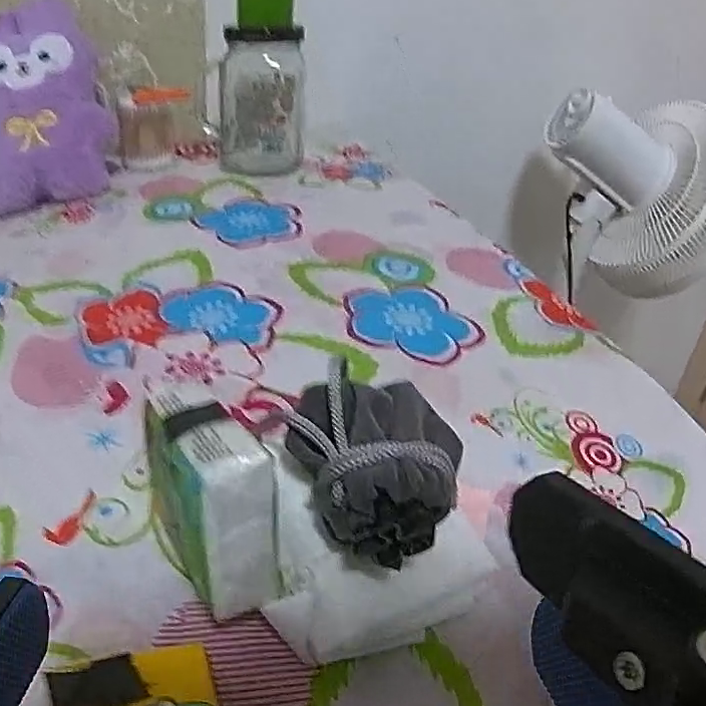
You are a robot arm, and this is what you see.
Ranking the green lid @ [265, 4] and the white floor fan @ [662, 193] by distance from the camera, which comes out farther? the white floor fan
How much is the width of the grey drawstring pouch @ [376, 474], in cm? Round it. Write numbers in words. five centimetres
If you measured straight from the small orange-lidded jar @ [150, 117] to the green-white tissue pack @ [221, 504] with a ruler, what would you get, in cm? Round it. Write numbers in words. forty-eight centimetres
